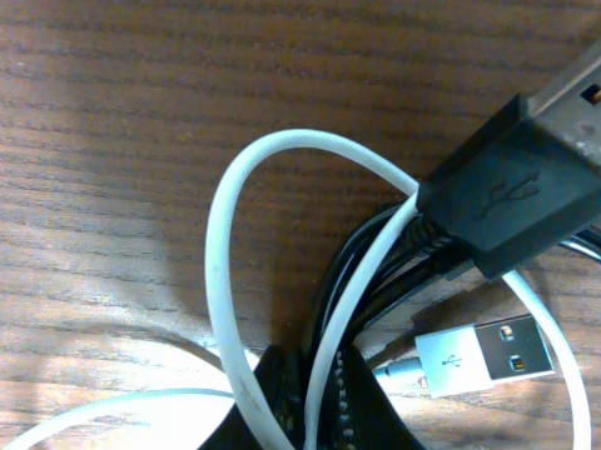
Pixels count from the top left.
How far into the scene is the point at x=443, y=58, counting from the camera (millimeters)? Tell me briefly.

Maybe 73 millimeters.

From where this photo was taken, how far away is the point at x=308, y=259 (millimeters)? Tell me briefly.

About 89 millimeters.

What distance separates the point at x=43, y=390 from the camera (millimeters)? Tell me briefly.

Its depth is about 103 millimeters.

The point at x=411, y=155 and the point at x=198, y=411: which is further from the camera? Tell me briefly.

My answer is the point at x=198, y=411.

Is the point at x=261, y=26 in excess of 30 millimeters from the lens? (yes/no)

Yes.

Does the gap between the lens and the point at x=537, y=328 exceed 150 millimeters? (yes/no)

No.

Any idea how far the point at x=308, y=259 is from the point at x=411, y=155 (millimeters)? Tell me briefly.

Estimated: 31 millimeters.

